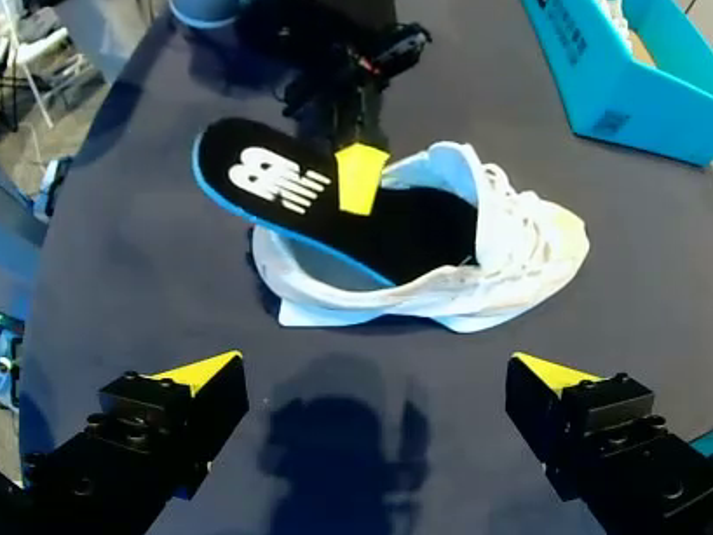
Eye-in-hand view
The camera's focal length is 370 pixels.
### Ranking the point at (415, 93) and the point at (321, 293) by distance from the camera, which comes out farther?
The point at (415, 93).

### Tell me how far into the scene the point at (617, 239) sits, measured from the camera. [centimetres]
About 34.3 centimetres.

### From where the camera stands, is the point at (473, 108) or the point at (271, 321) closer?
The point at (271, 321).

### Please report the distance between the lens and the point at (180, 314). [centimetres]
About 30.9 centimetres.

